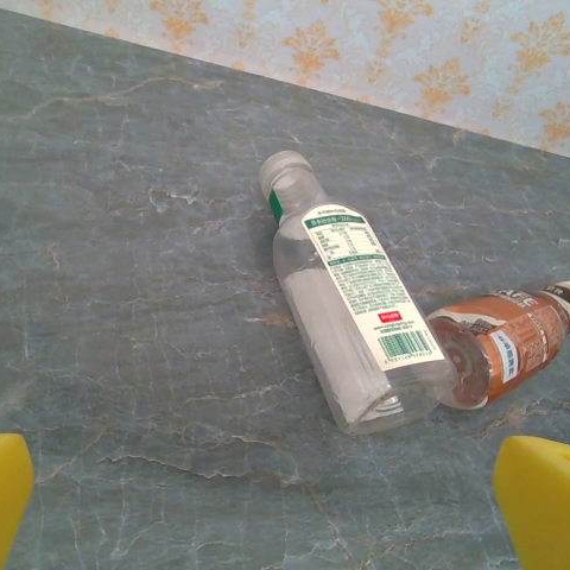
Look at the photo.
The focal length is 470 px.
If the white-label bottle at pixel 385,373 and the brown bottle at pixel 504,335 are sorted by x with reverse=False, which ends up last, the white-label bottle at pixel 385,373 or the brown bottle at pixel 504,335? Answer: the brown bottle
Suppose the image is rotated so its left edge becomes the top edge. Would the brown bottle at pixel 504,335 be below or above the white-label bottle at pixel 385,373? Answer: below
